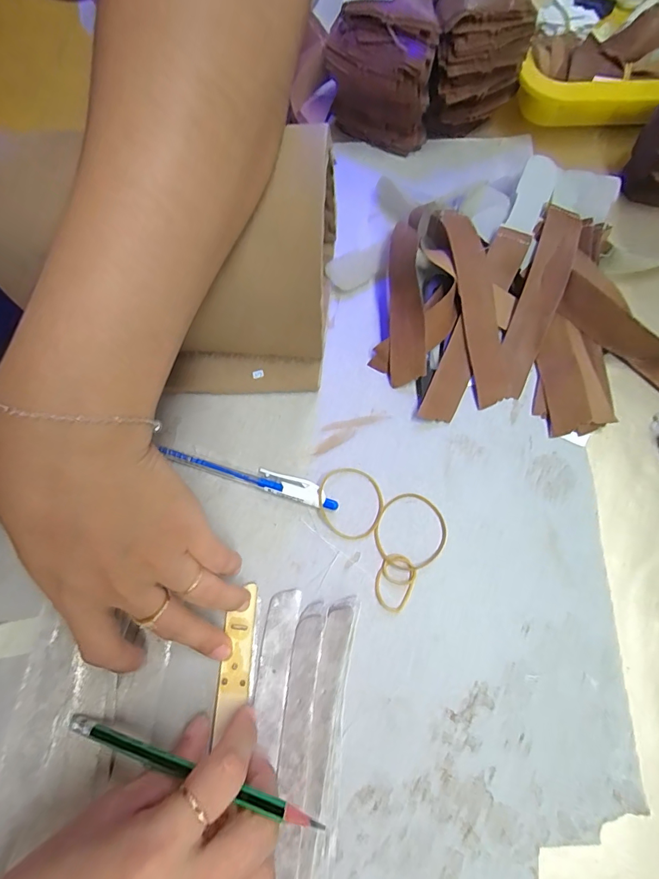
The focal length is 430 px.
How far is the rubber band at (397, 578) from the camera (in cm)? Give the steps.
Edges: (404, 556), (384, 610)
Actual size parallel to the image plane ≈ 3.6 cm
Apparent size = √((404 - 384)² + (610 - 556)²) = 58 px
Distance from the camera = focal length · actual size / apparent size = 430 · 3.6 / 58 = 26.7 cm
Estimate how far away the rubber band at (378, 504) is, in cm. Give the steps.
Edges: (351, 467), (351, 541)
Actual size parallel to the image plane ≈ 4.8 cm
Apparent size = 541 - 467 = 74 px
Distance from the camera = focal length · actual size / apparent size = 430 · 4.8 / 74 = 27.9 cm
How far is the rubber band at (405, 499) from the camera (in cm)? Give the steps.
Edges: (414, 493), (415, 570)
Actual size parallel to the image plane ≈ 4.9 cm
Apparent size = √((415 - 414)² + (570 - 493)²) = 77 px
Distance from the camera = focal length · actual size / apparent size = 430 · 4.9 / 77 = 27.4 cm
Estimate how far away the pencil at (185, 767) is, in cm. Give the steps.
Edges: (70, 722), (324, 830)
Actual size parallel to the image plane ≈ 13.6 cm
Apparent size = √((324 - 70)² + (830 - 722)²) = 276 px
Distance from the camera = focal length · actual size / apparent size = 430 · 13.6 / 276 = 21.2 cm
